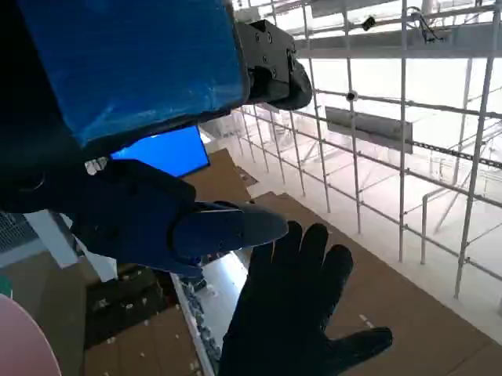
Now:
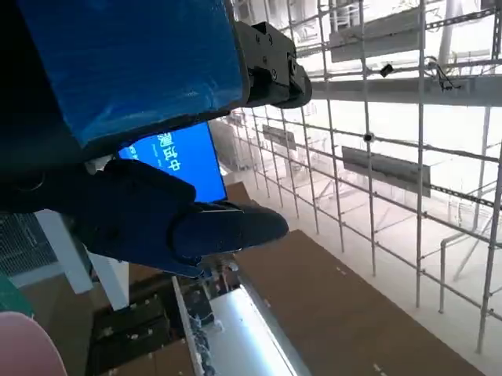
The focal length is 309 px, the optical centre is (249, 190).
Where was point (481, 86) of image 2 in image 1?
[464, 36]
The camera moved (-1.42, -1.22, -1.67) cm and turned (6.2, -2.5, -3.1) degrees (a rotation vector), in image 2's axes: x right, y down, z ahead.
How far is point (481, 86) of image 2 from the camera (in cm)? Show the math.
Same point in image 1: (464, 36)
Lens distortion: small
With the camera's turn undone = (464, 36) rotated by (-6.2, 2.5, 3.1) degrees = (481, 83)
Shift in y = 83 − 86 = -3 px, too small to triangulate
Depth by eye ≈ 186.3 cm
